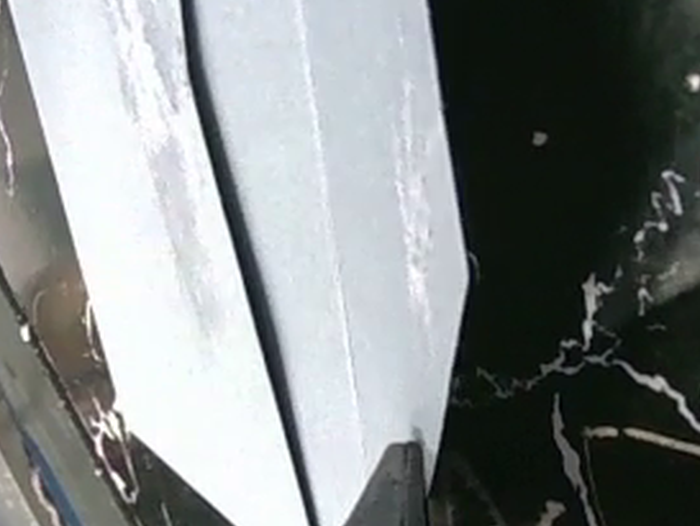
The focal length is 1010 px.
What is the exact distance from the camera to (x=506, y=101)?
0.366 ft

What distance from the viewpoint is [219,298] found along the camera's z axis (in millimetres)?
191

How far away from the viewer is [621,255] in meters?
0.105

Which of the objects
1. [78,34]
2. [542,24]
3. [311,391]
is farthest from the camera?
[78,34]

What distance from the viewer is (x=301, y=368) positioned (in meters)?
0.173

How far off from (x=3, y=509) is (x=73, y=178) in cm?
28.9

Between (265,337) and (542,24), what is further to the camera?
(265,337)

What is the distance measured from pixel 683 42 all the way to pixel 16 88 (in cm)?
19.1

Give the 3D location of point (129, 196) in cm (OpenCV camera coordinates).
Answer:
(-4.5, -1.3, 21.2)

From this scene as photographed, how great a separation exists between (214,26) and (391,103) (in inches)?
1.66

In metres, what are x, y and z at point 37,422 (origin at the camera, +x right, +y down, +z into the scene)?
(-0.109, 0.056, 0.358)

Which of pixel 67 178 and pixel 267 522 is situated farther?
pixel 67 178

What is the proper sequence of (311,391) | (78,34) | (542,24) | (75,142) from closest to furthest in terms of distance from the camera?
(542,24)
(311,391)
(78,34)
(75,142)

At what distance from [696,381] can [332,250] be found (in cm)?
6.3

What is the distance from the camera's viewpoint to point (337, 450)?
17.3 centimetres

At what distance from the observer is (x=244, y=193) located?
16.8 centimetres

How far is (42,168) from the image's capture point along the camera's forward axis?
0.253 meters

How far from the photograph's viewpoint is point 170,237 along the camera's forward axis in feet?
0.660

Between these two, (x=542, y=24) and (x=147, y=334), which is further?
(x=147, y=334)

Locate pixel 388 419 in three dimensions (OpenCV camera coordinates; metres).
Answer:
(0.006, 0.024, 0.154)

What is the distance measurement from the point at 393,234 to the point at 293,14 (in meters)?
0.032

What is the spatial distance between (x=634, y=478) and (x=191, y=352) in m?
0.120

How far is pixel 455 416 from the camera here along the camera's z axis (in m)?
0.143
